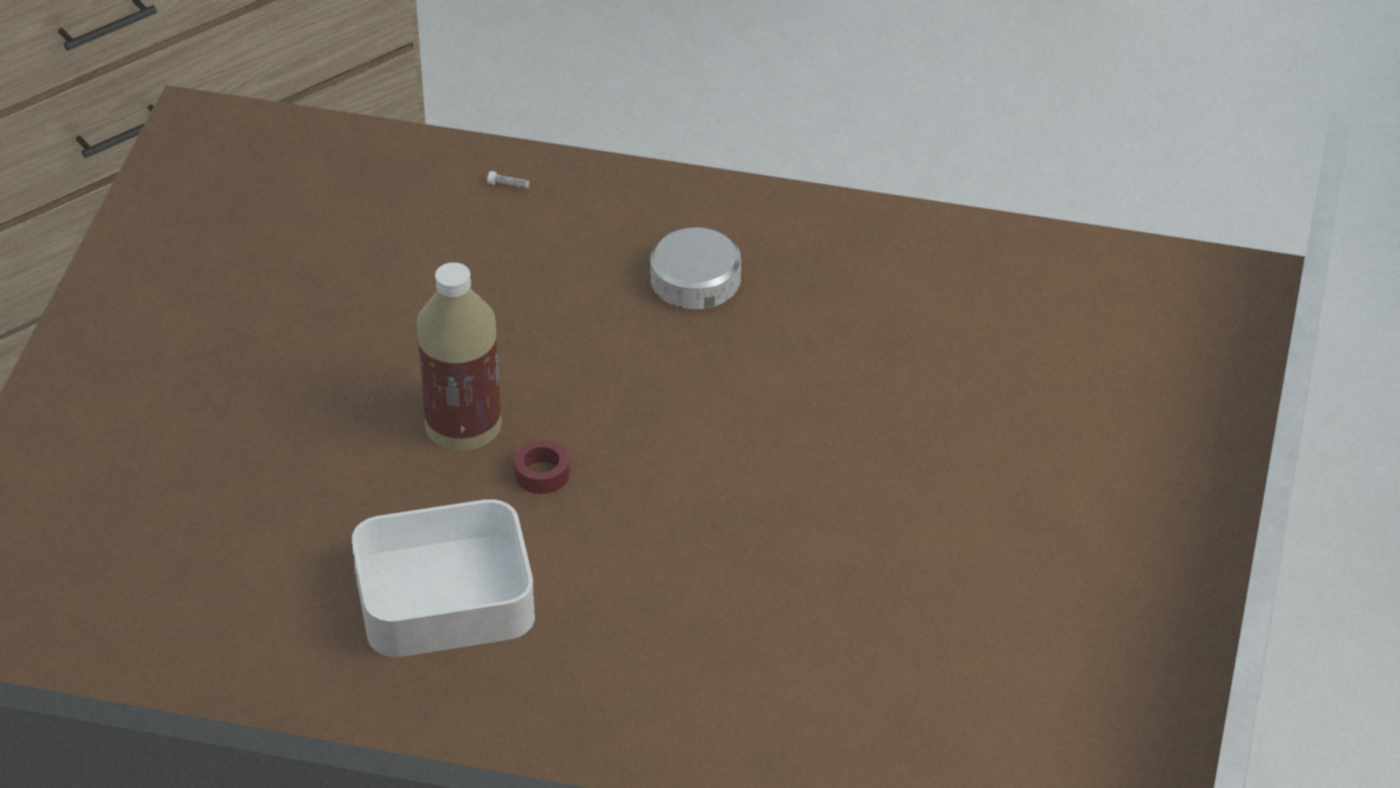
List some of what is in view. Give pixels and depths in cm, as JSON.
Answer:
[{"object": "bottle", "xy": [459, 363], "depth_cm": 315.1}]

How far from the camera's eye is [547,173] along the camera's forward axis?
3.500 metres

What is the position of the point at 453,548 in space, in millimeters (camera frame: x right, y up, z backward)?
(-216, -135, -3136)

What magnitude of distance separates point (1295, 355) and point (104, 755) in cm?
115.5

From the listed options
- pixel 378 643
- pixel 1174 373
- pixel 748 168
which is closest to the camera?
pixel 378 643

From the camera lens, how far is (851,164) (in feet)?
16.119

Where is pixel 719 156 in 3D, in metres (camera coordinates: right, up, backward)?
(0.027, 0.327, -4.927)

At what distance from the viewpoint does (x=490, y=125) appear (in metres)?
4.976

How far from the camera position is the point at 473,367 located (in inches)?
124.40

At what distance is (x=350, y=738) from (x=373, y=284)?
22.06 inches

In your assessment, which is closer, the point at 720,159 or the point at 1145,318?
the point at 1145,318

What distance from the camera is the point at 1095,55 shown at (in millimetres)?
5080

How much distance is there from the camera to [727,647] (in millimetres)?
3056

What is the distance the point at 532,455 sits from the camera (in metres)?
3.207

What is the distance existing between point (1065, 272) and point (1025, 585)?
0.408m

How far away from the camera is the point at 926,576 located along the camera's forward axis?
3114 millimetres

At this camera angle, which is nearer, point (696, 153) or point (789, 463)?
point (789, 463)

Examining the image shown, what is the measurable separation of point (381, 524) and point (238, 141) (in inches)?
23.18
